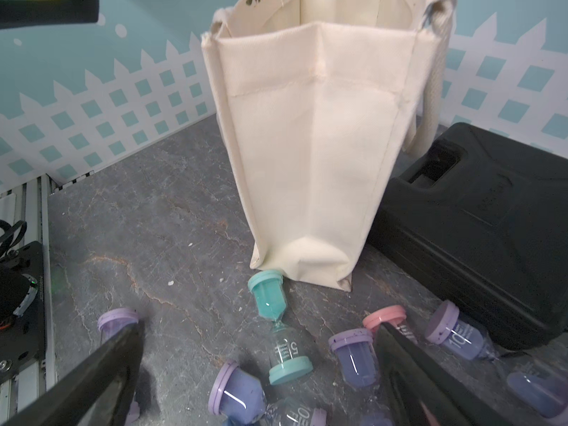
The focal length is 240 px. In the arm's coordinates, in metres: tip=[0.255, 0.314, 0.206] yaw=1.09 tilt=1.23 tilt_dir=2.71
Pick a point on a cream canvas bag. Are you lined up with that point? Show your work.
Cream canvas bag: at (322, 71)
Spot straight below the gripper: (283, 404)
Error right in the image ~ 0.043 m
Error up in the image ~ 0.129 m
Image right, in the arm's axes = (cos(yaw), sin(yaw)) = (cos(1.09), sin(1.09)) = (0.462, 0.887)
Image up, in the arm's axes = (-sin(yaw), cos(yaw)) = (-0.887, 0.462)
Move = error right * image right + error up * image up = 0.043 * (0.462, 0.887) + 0.129 * (-0.887, 0.462) = (-0.095, 0.098) m
Goal = tip + move = (0.255, 0.314) + (-0.095, 0.098) = (0.160, 0.412) m
Length of the move = sqrt((-0.095)**2 + 0.098**2) = 0.136 m
Lined up (within 0.02 m)? 0.136 >= 0.02, so no
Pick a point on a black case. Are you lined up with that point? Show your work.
Black case: at (490, 219)
Spot straight below the gripper: (283, 404)
Error right in the image ~ 0.236 m
Error up in the image ~ 0.141 m
Image right, in the arm's axes = (cos(yaw), sin(yaw)) = (cos(1.09), sin(1.09)) = (0.462, 0.887)
Image up, in the arm's axes = (-sin(yaw), cos(yaw)) = (-0.887, 0.462)
Move = error right * image right + error up * image up = 0.236 * (0.462, 0.887) + 0.141 * (-0.887, 0.462) = (-0.016, 0.274) m
Goal = tip + move = (0.255, 0.314) + (-0.016, 0.274) = (0.239, 0.588) m
Length of the move = sqrt((-0.016)**2 + 0.274**2) = 0.274 m
Lined up (within 0.02 m)? 0.274 >= 0.02, so no
